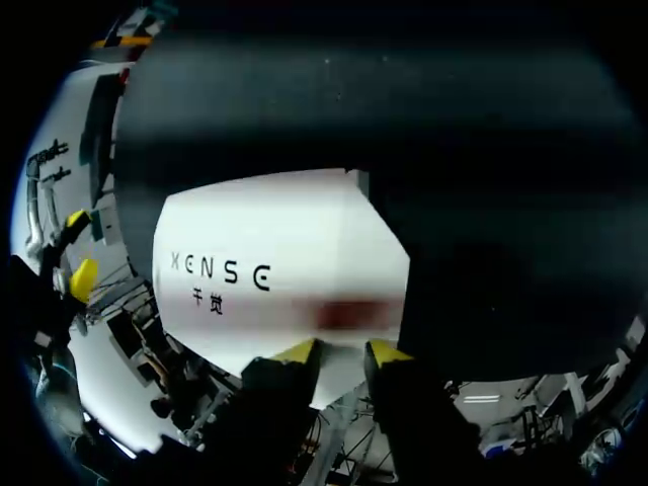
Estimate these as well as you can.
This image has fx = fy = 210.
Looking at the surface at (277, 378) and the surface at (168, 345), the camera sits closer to the surface at (277, 378).
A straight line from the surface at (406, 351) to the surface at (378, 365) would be 0.110 m long.
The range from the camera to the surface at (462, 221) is 0.124 m.
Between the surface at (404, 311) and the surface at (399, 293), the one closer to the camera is the surface at (399, 293).
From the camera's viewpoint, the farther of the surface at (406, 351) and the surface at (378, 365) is the surface at (406, 351).
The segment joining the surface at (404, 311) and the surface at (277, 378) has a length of 0.119 m.
